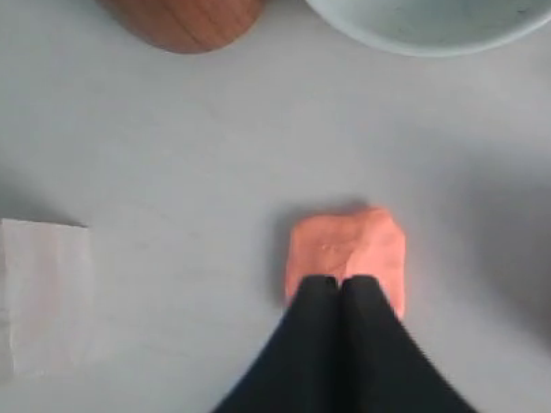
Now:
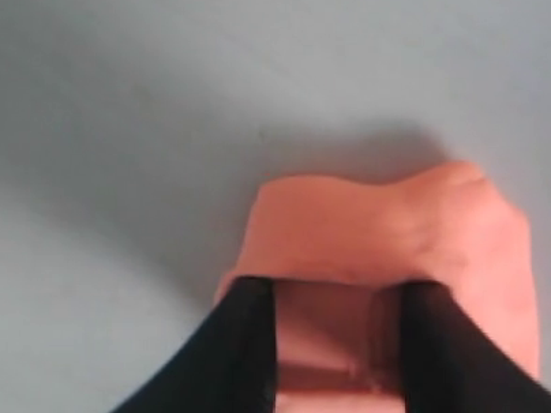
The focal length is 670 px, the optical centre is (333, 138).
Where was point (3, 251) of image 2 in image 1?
[172, 255]
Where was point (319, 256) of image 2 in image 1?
[313, 225]
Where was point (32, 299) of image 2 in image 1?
[184, 279]
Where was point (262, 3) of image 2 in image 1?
[291, 131]
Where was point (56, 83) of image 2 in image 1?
[203, 173]
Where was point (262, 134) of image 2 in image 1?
[291, 187]
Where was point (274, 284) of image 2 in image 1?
on the gripper
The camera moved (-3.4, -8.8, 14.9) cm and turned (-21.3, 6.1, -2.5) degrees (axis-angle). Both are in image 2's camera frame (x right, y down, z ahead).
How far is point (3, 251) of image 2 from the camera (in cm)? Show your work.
Match in image 1: (172, 255)
Lens distortion: small
Corrected for the turn = (172, 255) rotated by (21.3, -6.1, 2.5) degrees = (93, -7)
Shift in y = -7 - 251 = -258 px
Pixels from centre = -7 - 138 = -145 px
Depth = (focal length × move down - pixels from centre × move ahead) / shift = (670 × (-8.8) - (-145) × 14.9) / (-258) = (-5896 - (-2160.5)) / (-258) = -3735.5 / (-258) = 14.5 cm
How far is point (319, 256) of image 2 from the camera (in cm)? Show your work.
Match in image 1: (313, 225)
Lens distortion: small
Corrected for the turn = (313, 225) rotated by (21.3, -6.1, 2.5) degrees = (241, -31)
Shift in y = -31 - 256 = -287 px
Pixels from centre = -31 - 138 = -169 px
Depth = (focal length × move down - pixels from centre × move ahead) / shift = (670 × (-8.8) - (-169) × 14.9) / (-287) = (-5896 - (-2518.1)) / (-287) = -3377.9 / (-287) = 11.8 cm
